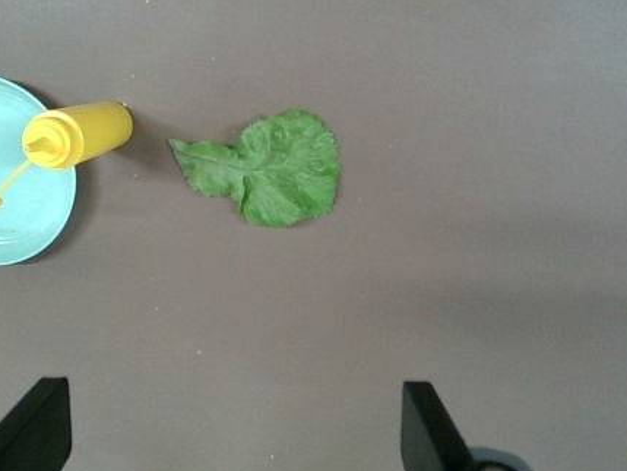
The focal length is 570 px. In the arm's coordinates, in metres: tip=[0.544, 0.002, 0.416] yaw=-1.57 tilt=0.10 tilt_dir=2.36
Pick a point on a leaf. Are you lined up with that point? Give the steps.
Leaf: at (279, 171)
Going straight down, the gripper lands at: (291, 173)
Gap right in the picture ≈ -0.012 m
Gap up in the picture ≈ 0.002 m
Picture right, in the arm's axes = (cos(yaw), sin(yaw)) = (cos(-1.57), sin(-1.57)) = (0.001, -1.000)
Picture up, in the arm's axes = (-sin(yaw), cos(yaw)) = (1.000, 0.001)
Move = gap right × picture right + gap up × picture up = -0.012 × (0.001, -1.000) + 0.002 × (1.000, 0.001) = (0.002, 0.012) m
Target = tip + move = (0.544, 0.002) + (0.002, 0.012) = (0.546, 0.014) m
Length of the move = √(0.002² + 0.012²) = 0.012 m
Lined up (within 0.02 m)? 0.012 < 0.02, so yes
